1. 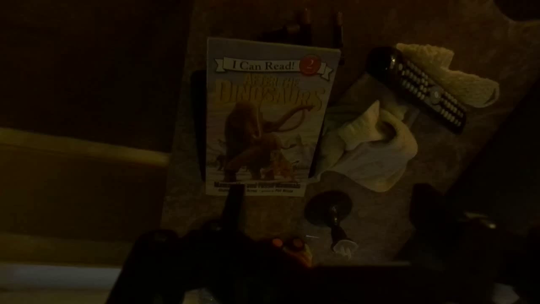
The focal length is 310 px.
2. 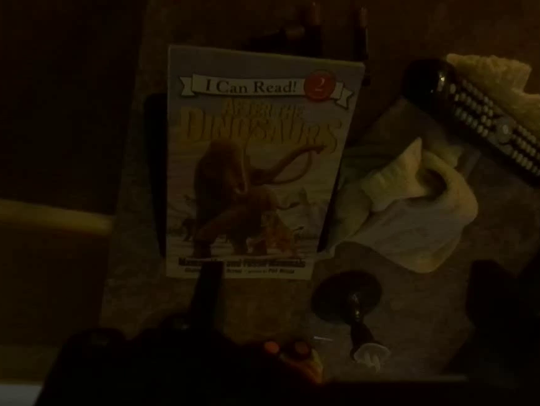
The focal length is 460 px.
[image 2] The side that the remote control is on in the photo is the right.
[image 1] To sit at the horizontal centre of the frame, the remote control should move left.
